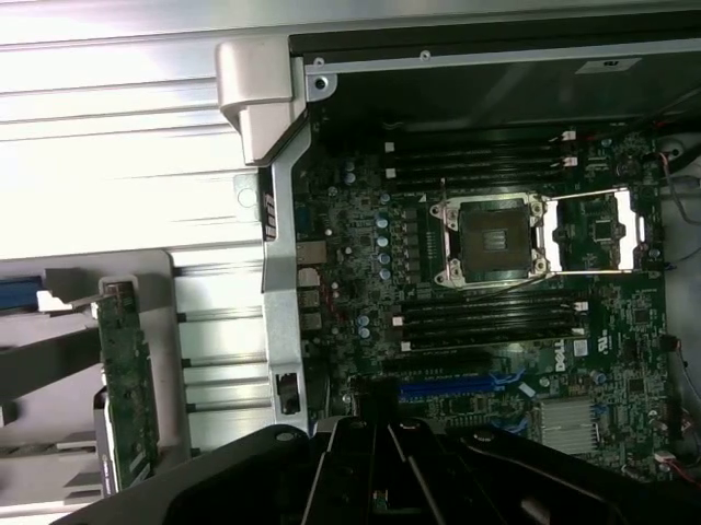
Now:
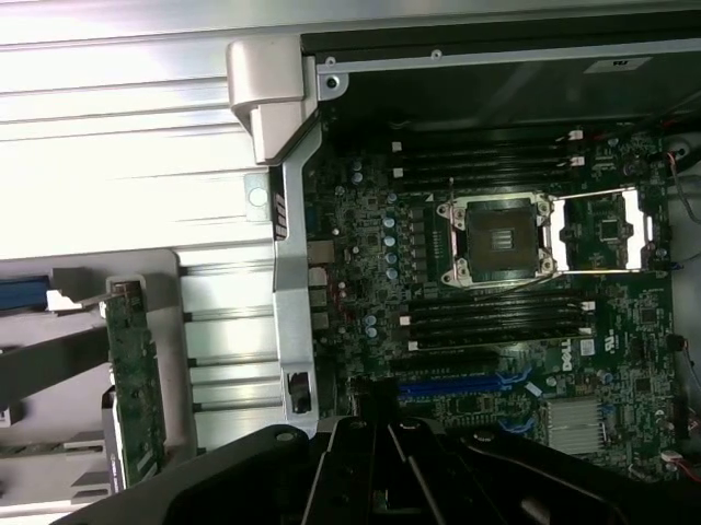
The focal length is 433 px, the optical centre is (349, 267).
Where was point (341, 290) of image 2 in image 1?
[334, 290]
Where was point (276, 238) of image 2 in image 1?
[266, 239]
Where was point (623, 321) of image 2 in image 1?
[617, 321]
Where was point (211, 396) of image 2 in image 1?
[206, 396]
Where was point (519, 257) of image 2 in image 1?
[513, 258]
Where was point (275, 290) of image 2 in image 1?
[263, 291]
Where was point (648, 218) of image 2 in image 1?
[641, 218]
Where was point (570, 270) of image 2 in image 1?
[563, 271]
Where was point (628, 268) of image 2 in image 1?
[620, 268]
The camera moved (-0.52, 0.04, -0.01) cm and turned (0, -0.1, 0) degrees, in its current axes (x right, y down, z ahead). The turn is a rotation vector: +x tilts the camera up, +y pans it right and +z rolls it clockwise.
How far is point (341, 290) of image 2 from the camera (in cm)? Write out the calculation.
Same point in image 1: (334, 290)
Lens distortion: small
With the camera's turn undone = (334, 290) rotated by (0, 0.1, 0) degrees = (335, 290)
Shift in x = 335 − 341 = -6 px, too small to triangulate
Depth by eye ≈ 34.7 cm
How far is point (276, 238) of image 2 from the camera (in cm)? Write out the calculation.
Same point in image 1: (266, 239)
Lens distortion: small
With the camera's turn undone = (266, 239) rotated by (0, 0.1, 0) degrees = (267, 239)
Shift in x = 267 − 276 = -9 px, too small to triangulate
Depth by eye ≈ 21.7 cm
